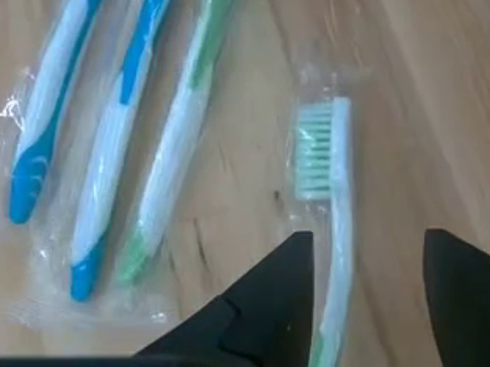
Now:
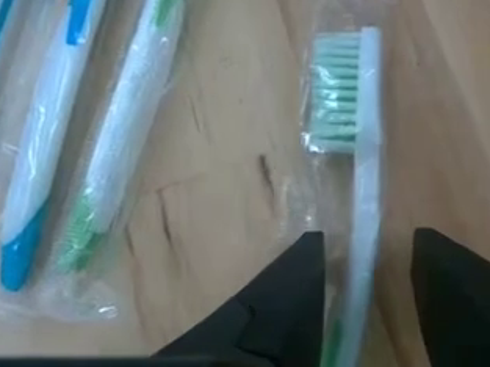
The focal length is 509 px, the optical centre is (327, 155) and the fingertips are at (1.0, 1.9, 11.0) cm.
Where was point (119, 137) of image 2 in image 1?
[164, 179]
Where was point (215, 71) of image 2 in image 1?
[239, 123]
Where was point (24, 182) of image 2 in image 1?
[88, 215]
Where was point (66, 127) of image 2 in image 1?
[121, 171]
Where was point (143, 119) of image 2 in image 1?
[181, 165]
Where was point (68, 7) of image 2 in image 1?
[120, 73]
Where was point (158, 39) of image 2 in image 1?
[193, 101]
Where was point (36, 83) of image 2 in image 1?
[96, 136]
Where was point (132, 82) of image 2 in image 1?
[173, 135]
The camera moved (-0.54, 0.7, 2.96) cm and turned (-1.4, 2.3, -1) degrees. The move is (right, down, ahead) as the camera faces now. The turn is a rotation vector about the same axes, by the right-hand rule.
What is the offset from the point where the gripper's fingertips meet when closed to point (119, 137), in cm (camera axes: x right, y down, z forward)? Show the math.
Same point in image 1: (164, 179)
Lens distortion: small
Corrected for the turn = (164, 179) rotated by (1.4, -2.3, 1) degrees = (141, 164)
Parallax in y = 164 - 137 = 27 px
Pixels from centre = 164 - 155 = 9 px
Depth = (focal length * move down - pixels from centre * move ahead) / parallax = (509 * 0.7 - 9 * 2.96) / 27 = (356.3 - 26.64) / 27 = 329.66 / 27 = 12.2 cm
Right of the camera = (x - centre x) * depth / focal length = (119 - 327) * 12.2 / 509 = -5.0 cm
Down from the camera = (y - centre y) * depth / focal length = (137 - 155) * 12.2 / 509 = -0.4 cm
Offset = (right, down, depth) - fingertips = (-5.0, -0.4, 12.2) - (1.0, 1.9, 11.0) = (-6.0, -2.3, 1.2) cm
Between the fingers? no
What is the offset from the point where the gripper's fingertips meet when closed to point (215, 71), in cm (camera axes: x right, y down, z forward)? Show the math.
Same point in image 1: (239, 123)
Lens distortion: small
Corrected for the turn = (239, 123) rotated by (1.4, -2.3, 1) degrees = (218, 108)
Parallax in y = 108 - 71 = 37 px
Pixels from centre = 108 - 155 = -47 px
Depth = (focal length * move down - pixels from centre * move ahead) / parallax = (509 * 0.7 - (-47) * 2.96) / 37 = (356.3 - (-139.12)) / 37 = 495.42 / 37 = 13.4 cm
Right of the camera = (x - centre x) * depth / focal length = (215 - 327) * 13.4 / 509 = -2.9 cm
Down from the camera = (y - centre y) * depth / focal length = (71 - 155) * 13.4 / 509 = -2.2 cm
Offset = (right, down, depth) - fingertips = (-2.9, -2.2, 13.4) - (1.0, 1.9, 11.0) = (-3.9, -4.1, 2.4) cm
Between the fingers? no
